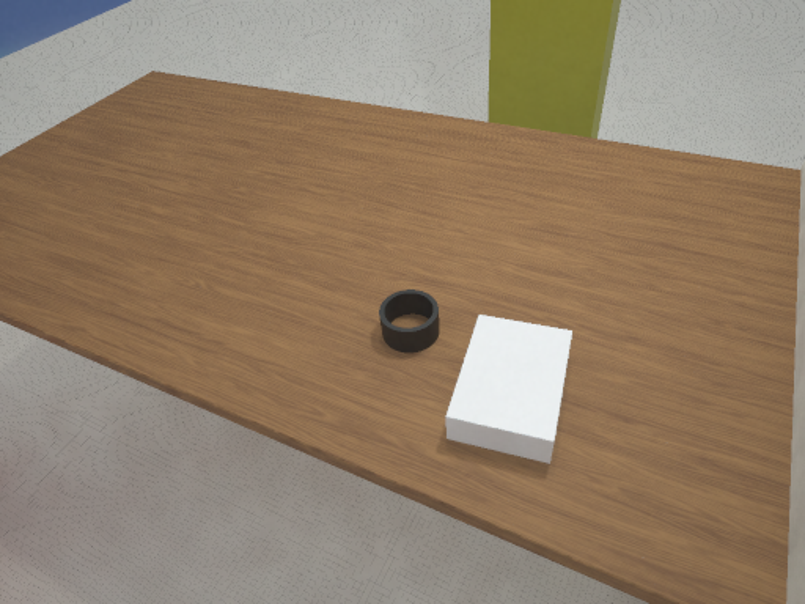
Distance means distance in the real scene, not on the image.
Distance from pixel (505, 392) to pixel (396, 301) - 24.8 cm
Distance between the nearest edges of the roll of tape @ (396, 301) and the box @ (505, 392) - 6.1 cm
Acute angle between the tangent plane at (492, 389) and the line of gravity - 90 degrees
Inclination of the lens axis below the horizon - 44 degrees
